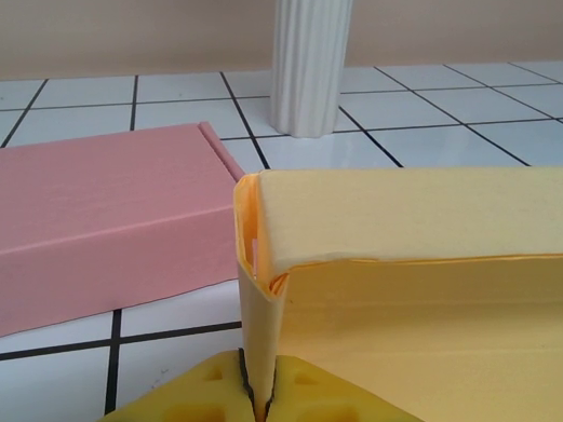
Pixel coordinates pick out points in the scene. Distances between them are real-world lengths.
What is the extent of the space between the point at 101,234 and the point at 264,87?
33.9 centimetres

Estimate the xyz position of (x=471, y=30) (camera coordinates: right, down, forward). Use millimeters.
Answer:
(263, -250, 614)

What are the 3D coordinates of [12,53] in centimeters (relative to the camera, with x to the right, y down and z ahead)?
(-31.4, -18.5, 48.2)

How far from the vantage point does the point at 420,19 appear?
588 millimetres

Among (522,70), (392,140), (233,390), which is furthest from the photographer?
(522,70)

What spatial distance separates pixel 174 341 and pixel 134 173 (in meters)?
0.09

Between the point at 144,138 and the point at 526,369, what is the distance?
21.3cm

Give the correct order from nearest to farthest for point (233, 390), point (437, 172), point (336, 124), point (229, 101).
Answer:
point (233, 390), point (437, 172), point (336, 124), point (229, 101)

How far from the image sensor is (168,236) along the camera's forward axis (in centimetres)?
18.4

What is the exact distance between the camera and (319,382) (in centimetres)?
7.7

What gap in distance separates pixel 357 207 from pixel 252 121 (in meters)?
0.32

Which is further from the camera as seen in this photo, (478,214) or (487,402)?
(487,402)

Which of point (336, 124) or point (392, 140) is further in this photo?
point (336, 124)

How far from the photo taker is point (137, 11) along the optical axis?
0.50 meters

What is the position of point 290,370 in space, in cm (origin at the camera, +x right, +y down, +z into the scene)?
(0.2, 3.1, 8.2)

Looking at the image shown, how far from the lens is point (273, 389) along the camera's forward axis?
74 mm

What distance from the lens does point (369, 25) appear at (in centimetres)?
57.4

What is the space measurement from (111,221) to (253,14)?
1.418ft

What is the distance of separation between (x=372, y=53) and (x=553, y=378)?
0.53 m

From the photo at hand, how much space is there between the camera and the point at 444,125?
402 mm

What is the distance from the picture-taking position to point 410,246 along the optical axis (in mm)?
71

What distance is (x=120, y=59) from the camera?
0.52 meters

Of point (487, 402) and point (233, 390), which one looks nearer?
point (233, 390)
